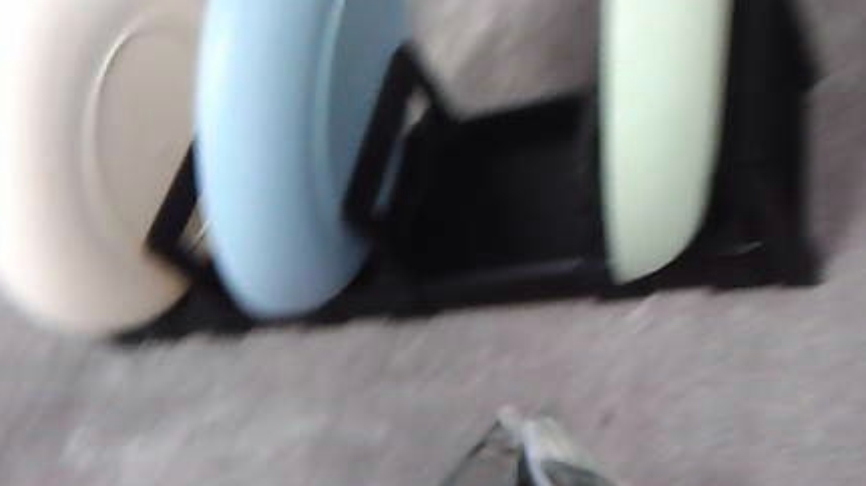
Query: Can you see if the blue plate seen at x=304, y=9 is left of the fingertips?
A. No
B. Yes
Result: B. Yes
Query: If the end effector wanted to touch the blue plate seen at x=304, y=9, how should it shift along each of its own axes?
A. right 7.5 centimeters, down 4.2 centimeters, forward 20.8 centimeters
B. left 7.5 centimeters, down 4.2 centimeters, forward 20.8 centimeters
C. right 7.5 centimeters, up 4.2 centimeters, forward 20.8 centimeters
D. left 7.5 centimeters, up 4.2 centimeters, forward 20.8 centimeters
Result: D. left 7.5 centimeters, up 4.2 centimeters, forward 20.8 centimeters
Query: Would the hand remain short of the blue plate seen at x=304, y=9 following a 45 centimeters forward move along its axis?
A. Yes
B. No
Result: B. No
